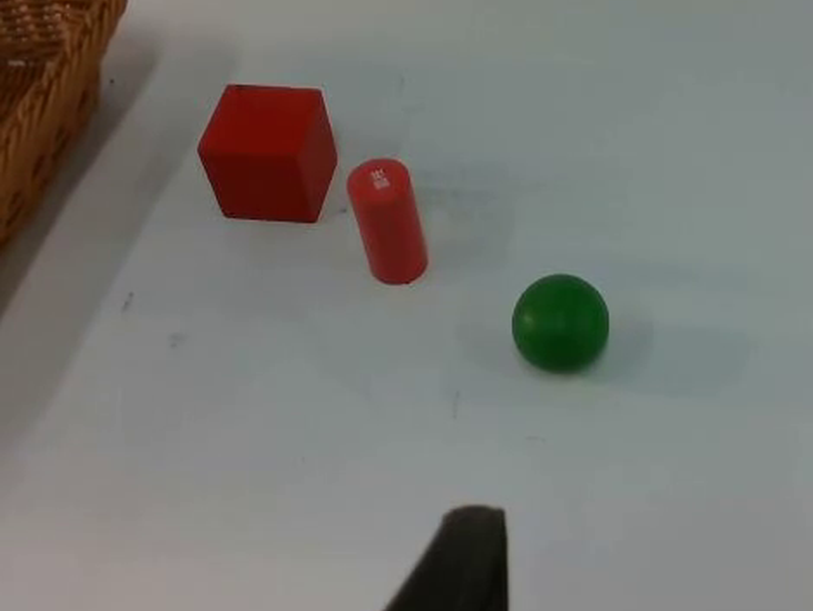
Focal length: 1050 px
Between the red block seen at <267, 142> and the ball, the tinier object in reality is the ball.
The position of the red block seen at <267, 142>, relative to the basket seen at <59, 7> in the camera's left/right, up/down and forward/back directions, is 13.6 centimetres right, 8.6 centimetres down and 8.5 centimetres back.
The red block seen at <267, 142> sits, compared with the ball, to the left in the photo.
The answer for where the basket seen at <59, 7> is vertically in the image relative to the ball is up.
